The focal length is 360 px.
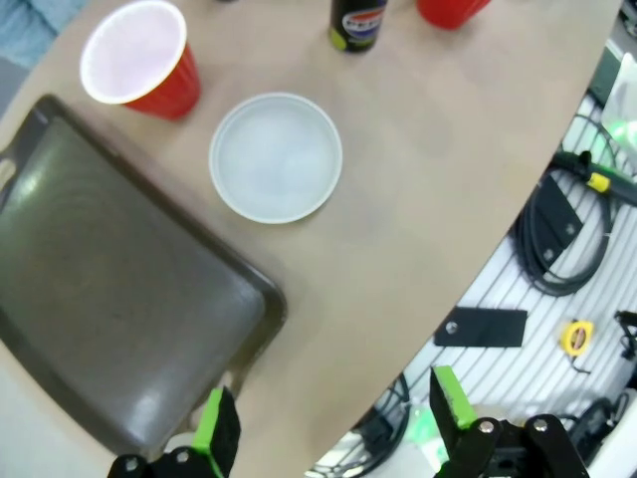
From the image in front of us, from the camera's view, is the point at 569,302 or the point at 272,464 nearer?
the point at 272,464

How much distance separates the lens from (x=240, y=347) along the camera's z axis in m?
0.338

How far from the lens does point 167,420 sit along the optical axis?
332mm

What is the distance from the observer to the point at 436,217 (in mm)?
364

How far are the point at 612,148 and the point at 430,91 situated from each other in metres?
0.391

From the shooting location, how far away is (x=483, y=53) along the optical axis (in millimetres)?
367

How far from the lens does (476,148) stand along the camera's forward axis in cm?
36.8

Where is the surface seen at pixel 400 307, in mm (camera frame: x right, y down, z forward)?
(93, 62, 361)

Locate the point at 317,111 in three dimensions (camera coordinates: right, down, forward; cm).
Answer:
(0.6, -12.9, 32.6)

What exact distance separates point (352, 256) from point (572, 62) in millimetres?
450

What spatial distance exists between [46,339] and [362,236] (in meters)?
0.368

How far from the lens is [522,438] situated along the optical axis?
8.0 centimetres

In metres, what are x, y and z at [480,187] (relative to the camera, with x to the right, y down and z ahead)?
(0.189, -0.066, 0.369)

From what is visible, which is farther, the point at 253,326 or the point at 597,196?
the point at 597,196

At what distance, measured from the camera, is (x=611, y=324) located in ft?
1.622

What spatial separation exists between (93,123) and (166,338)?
238 mm

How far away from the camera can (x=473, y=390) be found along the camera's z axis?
50.7 cm

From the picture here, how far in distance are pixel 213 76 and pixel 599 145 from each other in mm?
588

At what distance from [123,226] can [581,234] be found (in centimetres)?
64.2

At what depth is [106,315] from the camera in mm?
321

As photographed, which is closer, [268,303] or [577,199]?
[268,303]
